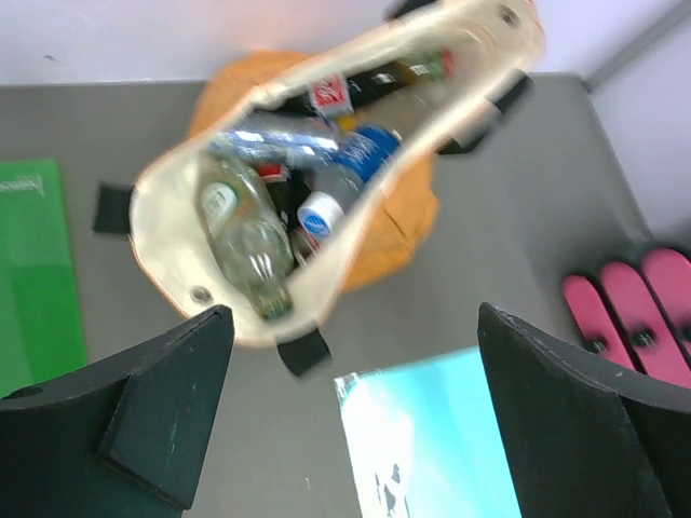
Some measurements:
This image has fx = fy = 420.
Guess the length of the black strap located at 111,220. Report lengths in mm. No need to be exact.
31
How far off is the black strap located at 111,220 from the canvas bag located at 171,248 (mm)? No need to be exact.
59
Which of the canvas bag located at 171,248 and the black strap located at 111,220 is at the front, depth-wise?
black strap
